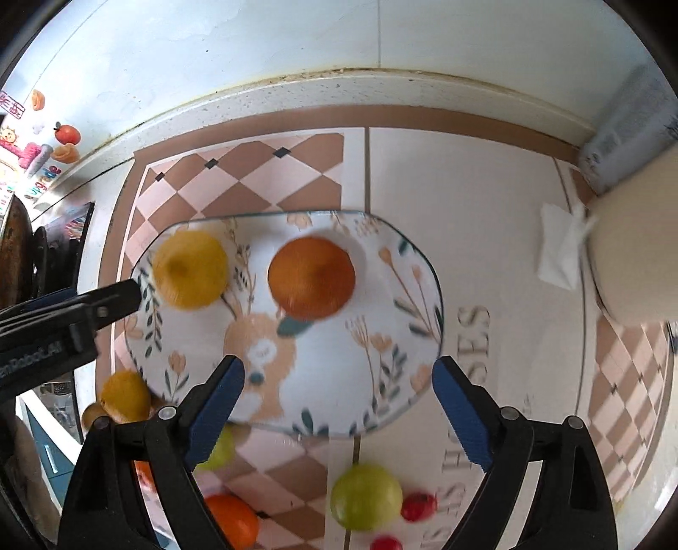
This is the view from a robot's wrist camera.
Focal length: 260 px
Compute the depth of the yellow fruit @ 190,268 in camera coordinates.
It's roughly 5.9 inches from the lens.

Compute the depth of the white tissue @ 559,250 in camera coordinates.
It's roughly 6.6 inches from the lens.

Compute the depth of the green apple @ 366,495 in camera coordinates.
It's roughly 5.3 inches from the lens.

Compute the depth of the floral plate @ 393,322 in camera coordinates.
It's roughly 7.2 inches from the lens.

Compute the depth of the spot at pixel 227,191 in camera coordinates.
It's roughly 9.0 inches from the lens.

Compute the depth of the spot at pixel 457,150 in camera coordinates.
It's roughly 8.3 inches from the lens.

